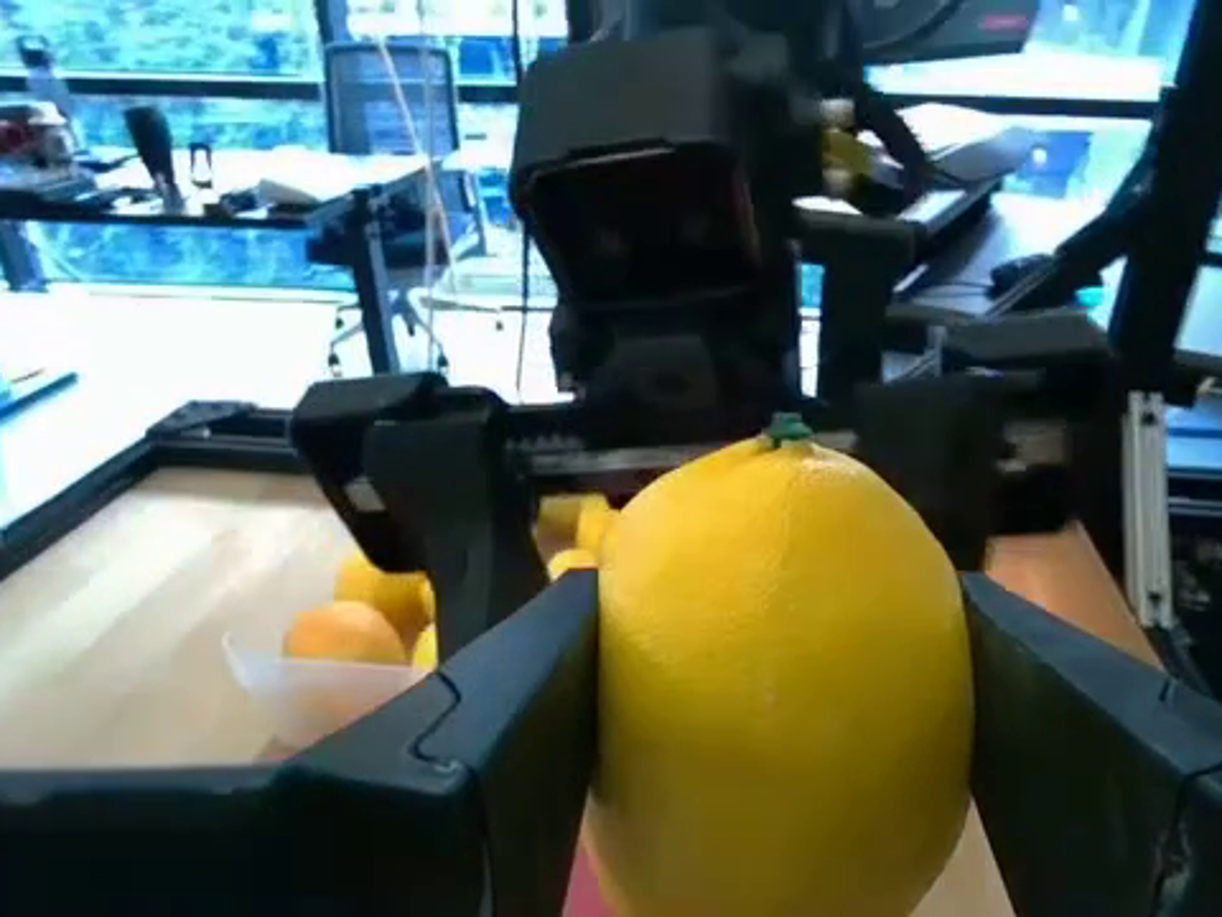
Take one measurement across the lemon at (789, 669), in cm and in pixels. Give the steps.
Real span ≈ 4.1 cm
Edge pixels: (602, 669), (968, 669)
Span in pixels = 968 - 602 = 366 px
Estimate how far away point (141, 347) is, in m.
3.14
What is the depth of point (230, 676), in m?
0.46
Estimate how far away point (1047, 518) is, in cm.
20.0
